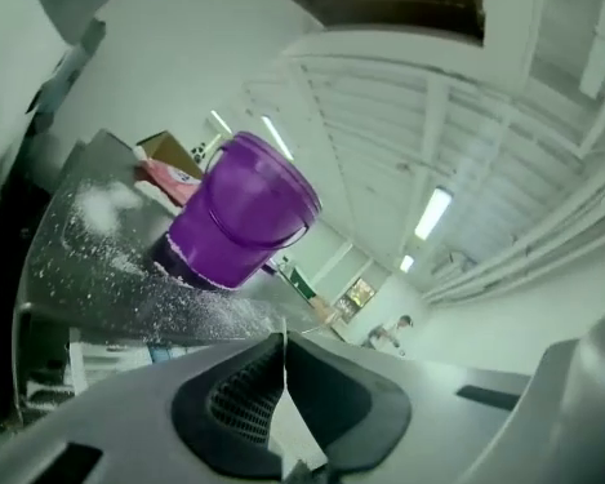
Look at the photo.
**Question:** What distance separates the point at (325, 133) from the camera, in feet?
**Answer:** 9.7 feet

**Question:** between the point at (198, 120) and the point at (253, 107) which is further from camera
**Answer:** the point at (253, 107)

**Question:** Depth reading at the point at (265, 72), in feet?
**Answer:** 7.9 feet

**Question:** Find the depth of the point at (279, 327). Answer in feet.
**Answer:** 0.9 feet

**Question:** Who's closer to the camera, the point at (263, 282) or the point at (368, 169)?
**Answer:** the point at (263, 282)

